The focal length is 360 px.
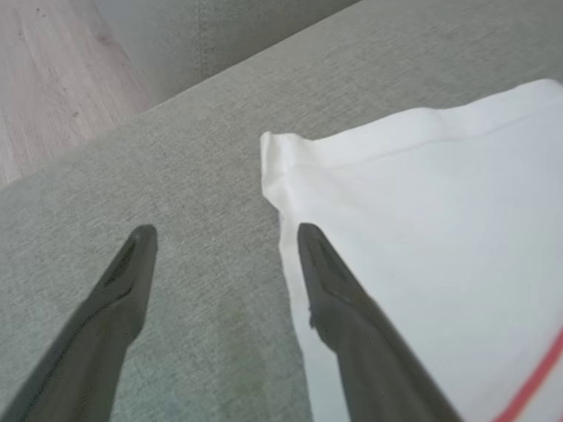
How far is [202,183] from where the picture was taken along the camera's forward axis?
6.15 inches

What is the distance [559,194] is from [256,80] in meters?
0.140

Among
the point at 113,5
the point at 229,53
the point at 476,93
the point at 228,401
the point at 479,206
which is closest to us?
the point at 228,401

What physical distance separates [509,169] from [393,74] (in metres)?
0.069

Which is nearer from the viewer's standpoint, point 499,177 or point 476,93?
point 499,177

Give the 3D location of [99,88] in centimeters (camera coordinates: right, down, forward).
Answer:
(-34.8, -23.8, 64.3)

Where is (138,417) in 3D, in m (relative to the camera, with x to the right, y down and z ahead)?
(-0.047, 0.069, 0.113)

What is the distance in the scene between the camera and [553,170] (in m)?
0.146

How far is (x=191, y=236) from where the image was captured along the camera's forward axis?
144 millimetres

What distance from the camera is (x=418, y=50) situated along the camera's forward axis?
0.190 meters

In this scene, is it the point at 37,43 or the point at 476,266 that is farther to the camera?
the point at 37,43

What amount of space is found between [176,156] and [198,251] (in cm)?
5.3

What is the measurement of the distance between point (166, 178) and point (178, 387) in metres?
0.088

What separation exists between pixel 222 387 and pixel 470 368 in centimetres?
7.6

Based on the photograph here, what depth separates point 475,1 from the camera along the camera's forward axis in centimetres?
20.9

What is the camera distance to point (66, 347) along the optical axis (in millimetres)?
63

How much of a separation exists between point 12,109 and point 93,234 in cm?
67.7

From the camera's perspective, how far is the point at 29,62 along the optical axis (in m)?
0.664

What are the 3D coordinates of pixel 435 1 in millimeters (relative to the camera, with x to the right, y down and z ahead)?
(87, -120, 215)

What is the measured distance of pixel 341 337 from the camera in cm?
7.8

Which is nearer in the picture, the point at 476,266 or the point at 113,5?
the point at 476,266

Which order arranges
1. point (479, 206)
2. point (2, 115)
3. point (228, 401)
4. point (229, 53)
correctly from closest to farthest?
point (228, 401)
point (479, 206)
point (229, 53)
point (2, 115)

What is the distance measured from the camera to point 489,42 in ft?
0.620
